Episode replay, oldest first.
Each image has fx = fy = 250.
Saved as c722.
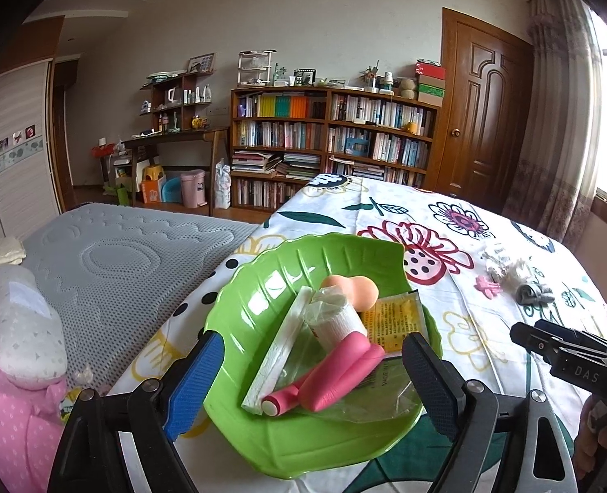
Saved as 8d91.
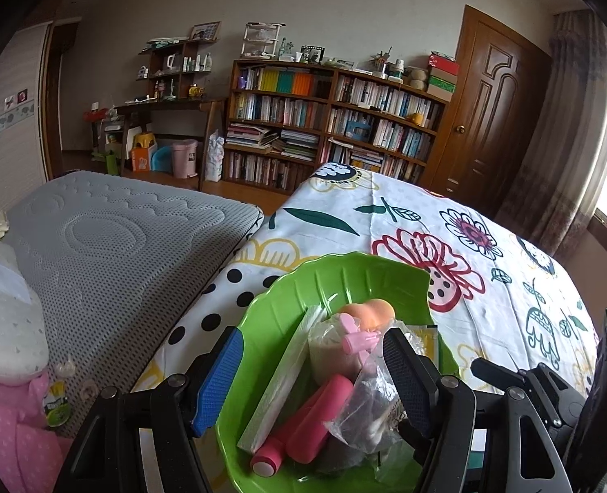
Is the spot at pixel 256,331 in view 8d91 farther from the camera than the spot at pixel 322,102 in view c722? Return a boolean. False
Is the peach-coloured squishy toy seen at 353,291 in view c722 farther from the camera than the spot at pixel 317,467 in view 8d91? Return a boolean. True
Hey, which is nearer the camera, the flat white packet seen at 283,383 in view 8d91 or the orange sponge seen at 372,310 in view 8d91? flat white packet
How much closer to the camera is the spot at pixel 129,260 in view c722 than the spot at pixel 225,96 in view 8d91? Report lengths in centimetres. 96.1
